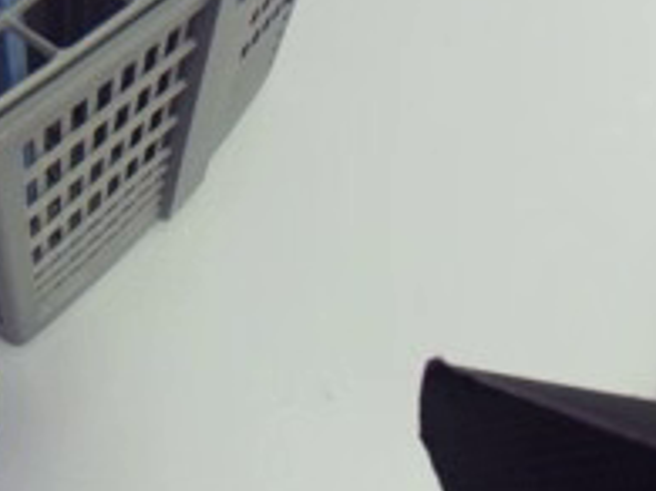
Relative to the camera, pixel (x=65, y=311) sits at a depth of 22.5 centimeters.
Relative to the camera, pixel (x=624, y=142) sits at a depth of 32.8 centimeters.
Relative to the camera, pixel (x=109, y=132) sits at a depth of 16.1 centimeters.
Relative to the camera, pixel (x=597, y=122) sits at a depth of 32.9 centimeters.
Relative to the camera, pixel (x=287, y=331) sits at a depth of 24.3 centimeters.
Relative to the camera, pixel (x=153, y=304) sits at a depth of 23.4 centimeters.
